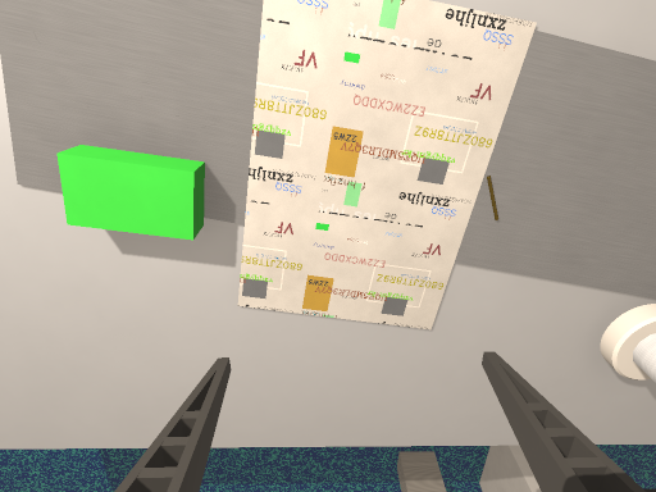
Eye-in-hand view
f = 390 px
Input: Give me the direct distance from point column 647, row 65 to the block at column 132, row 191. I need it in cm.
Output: About 43cm
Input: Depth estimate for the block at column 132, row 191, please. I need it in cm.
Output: About 32cm
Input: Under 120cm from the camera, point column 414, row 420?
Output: Yes
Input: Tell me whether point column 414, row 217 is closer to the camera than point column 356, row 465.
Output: Yes
